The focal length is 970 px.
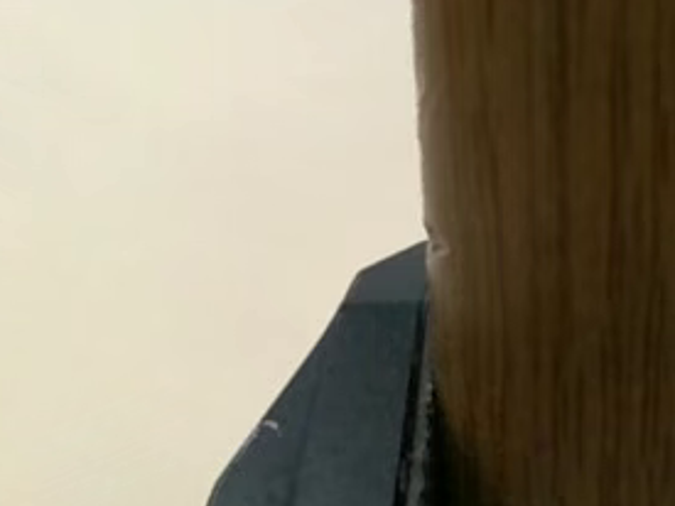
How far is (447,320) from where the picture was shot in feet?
0.206

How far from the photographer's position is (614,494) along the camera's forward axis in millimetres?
64

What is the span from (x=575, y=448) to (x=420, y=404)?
0.47 inches

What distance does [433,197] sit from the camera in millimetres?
60

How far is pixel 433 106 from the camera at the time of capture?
5.8 cm

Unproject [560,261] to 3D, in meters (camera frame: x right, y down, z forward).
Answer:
(0.013, 0.001, 0.057)

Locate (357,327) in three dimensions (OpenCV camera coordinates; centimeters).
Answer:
(0.2, 0.6, 7.4)

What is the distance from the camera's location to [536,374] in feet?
0.199

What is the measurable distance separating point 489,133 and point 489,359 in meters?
0.015

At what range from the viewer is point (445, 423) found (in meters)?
0.068

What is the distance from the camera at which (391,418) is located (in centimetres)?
6.7

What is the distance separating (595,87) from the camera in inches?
2.08

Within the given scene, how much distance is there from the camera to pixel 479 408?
6.4cm

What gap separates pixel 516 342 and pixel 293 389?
1.8 centimetres

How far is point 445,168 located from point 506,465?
0.021 meters

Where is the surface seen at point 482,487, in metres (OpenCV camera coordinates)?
(0.010, 0.016, 0.067)
